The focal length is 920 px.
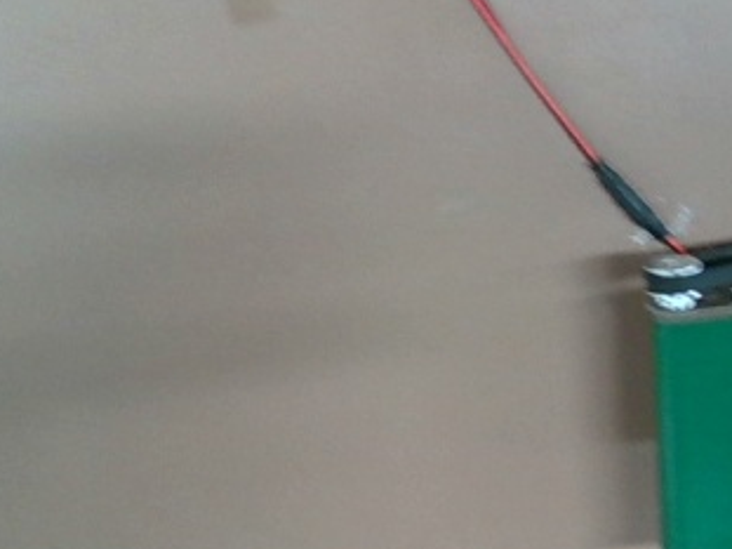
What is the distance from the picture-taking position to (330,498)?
0.553 meters

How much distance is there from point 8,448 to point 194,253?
16.9cm

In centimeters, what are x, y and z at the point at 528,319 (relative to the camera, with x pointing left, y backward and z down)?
(-9.3, -51.4, 2.6)

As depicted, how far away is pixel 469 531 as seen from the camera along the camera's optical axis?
0.555m

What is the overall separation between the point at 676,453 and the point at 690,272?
9.8 cm

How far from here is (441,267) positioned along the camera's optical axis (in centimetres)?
50.9

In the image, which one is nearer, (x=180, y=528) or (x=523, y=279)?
(x=523, y=279)

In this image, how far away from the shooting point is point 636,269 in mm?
502

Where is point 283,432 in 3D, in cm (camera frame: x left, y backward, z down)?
(4.8, -54.3, 9.3)

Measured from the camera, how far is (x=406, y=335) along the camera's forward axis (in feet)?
1.711

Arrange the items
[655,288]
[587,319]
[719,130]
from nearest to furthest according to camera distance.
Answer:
1. [655,288]
2. [719,130]
3. [587,319]

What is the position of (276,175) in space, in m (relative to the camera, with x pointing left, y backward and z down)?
(0.047, -0.500, -0.053)

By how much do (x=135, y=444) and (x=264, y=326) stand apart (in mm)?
109

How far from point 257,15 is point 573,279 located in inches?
8.68

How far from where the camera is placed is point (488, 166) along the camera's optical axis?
491mm

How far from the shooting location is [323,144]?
0.493 m

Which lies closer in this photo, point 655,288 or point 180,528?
point 655,288

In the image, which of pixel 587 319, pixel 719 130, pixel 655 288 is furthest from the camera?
pixel 587 319

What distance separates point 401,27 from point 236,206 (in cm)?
13.1

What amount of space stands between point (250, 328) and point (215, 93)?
132 mm

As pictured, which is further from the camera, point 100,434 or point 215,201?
point 100,434

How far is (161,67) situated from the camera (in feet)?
1.598

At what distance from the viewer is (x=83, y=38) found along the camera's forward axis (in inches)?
19.10
